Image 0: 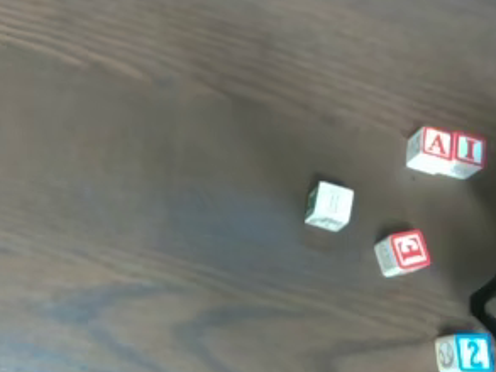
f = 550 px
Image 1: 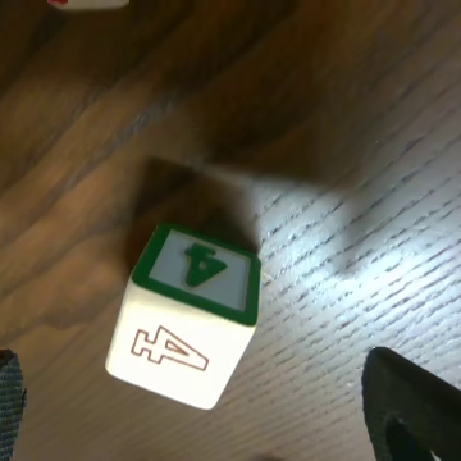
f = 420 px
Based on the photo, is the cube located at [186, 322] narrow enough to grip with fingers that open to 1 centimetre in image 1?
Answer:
Nope
